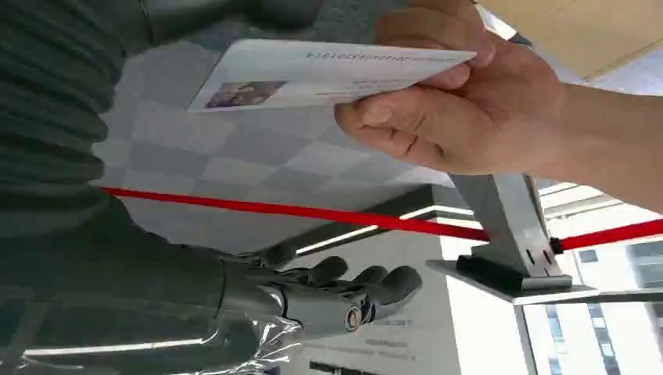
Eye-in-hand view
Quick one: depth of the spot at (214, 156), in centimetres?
Roughly 235.4 cm.

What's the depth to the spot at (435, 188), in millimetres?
Around 3292 mm.

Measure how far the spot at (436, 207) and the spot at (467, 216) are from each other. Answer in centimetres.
Roughly 42.6 cm in a straight line.

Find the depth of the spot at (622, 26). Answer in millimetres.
Close to 369 mm.

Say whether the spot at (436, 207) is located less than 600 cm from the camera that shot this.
Yes

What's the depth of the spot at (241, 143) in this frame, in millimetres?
The spot at (241, 143) sits about 2202 mm away.

